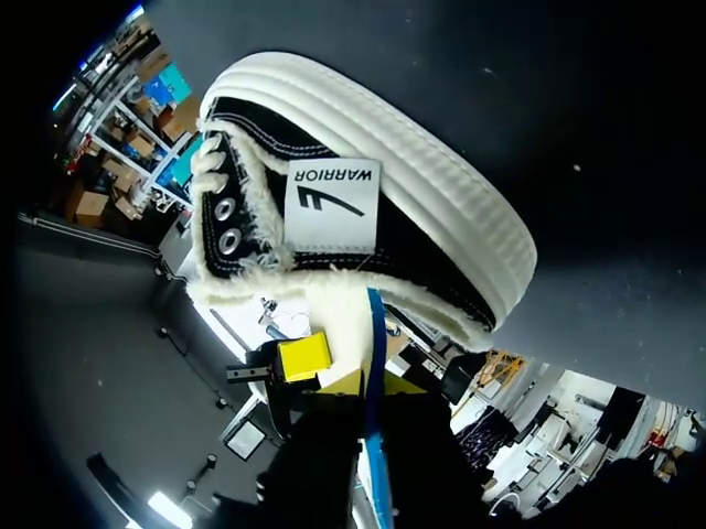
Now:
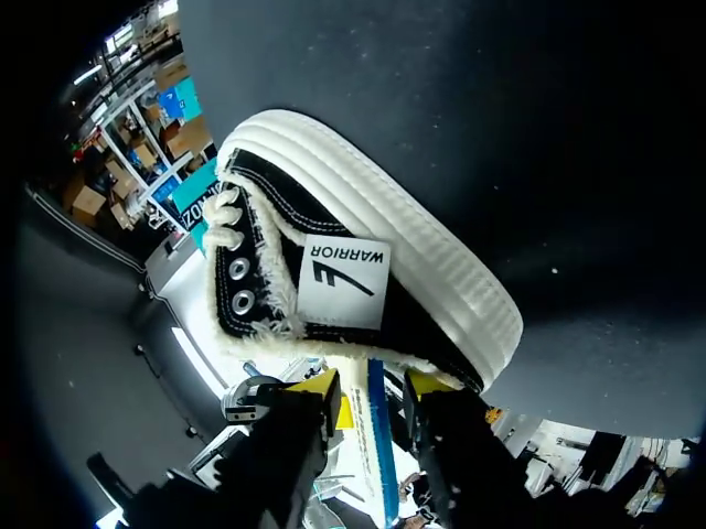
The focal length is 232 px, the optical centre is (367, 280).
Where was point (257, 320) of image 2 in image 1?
[244, 256]
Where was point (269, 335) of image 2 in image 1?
[257, 270]
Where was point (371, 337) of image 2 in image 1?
[363, 262]
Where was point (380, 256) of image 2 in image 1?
[368, 173]
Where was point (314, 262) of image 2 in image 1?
[299, 187]
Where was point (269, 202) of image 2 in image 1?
[251, 138]
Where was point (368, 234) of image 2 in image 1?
[355, 153]
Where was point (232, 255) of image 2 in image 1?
[217, 197]
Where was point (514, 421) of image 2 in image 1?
[535, 373]
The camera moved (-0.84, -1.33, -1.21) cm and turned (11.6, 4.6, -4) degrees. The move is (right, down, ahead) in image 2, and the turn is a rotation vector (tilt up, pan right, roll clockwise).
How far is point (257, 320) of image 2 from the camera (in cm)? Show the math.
Match in image 1: (244, 256)
Lens distortion: too large to triangulate
Estimated depth ≈ 8.8 cm
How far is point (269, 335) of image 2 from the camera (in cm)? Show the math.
Match in image 1: (257, 270)
Lens distortion: too large to triangulate
Estimated depth ≈ 8.4 cm
